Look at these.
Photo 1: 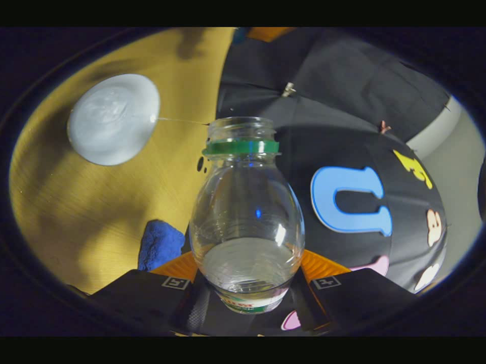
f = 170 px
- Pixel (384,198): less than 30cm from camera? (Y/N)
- N
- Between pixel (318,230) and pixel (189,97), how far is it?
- 49cm
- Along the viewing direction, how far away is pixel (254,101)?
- 51cm
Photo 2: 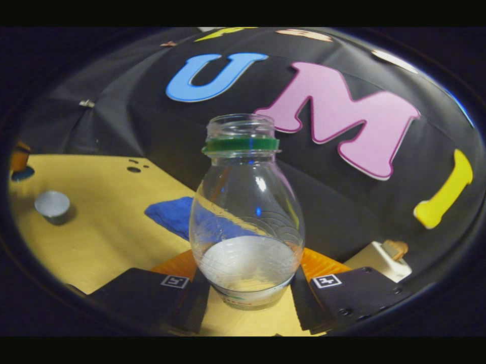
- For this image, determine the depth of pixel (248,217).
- 7cm
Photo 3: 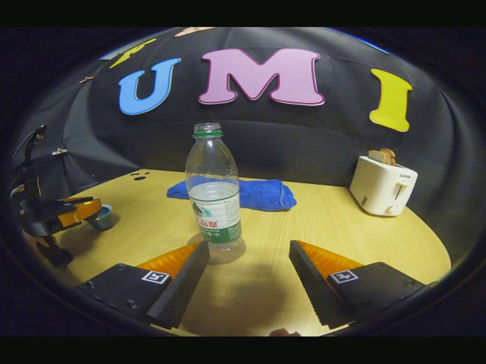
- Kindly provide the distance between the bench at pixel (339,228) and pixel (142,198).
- 53cm
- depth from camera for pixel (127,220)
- 30cm
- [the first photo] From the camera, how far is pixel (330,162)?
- 45cm
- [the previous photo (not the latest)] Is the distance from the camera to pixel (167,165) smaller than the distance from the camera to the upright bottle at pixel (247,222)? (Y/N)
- N
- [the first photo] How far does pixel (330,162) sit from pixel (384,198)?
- 27cm
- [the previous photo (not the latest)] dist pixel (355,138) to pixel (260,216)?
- 38cm
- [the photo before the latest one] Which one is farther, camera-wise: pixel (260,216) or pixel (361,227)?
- Pixel (361,227)
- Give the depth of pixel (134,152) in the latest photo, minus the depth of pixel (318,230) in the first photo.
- 20cm
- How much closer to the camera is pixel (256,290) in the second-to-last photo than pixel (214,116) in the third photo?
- 40cm
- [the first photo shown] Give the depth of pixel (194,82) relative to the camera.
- 25cm
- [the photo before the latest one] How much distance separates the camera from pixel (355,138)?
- 31cm
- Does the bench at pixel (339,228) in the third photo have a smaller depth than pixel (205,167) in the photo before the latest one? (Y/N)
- Y
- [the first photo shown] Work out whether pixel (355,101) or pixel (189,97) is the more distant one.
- Pixel (355,101)
